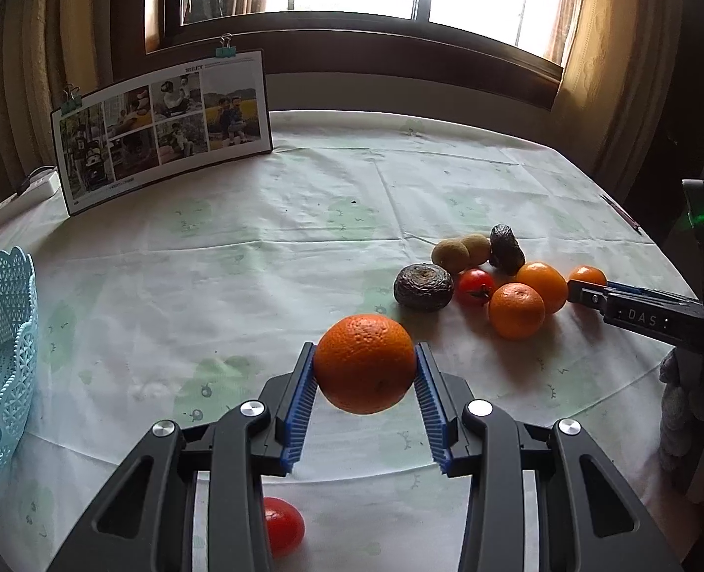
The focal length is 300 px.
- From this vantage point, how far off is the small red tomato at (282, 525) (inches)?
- The distance from the camera to the small red tomato at (282, 525) is 3.6 in.
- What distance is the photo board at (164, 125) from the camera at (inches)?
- The distance between the lens and the photo board at (164, 125) is 10.9 in.
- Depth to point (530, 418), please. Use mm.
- From where the picture was taken, point (530, 418) is about 148 mm away.
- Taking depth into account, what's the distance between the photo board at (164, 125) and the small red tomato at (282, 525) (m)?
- A string stretched from the photo board at (164, 125) to the small red tomato at (282, 525) would measure 0.396 m.
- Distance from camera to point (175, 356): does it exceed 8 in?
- No
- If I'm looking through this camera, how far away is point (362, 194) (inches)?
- Looking through the camera, point (362, 194) is about 11.7 in away.
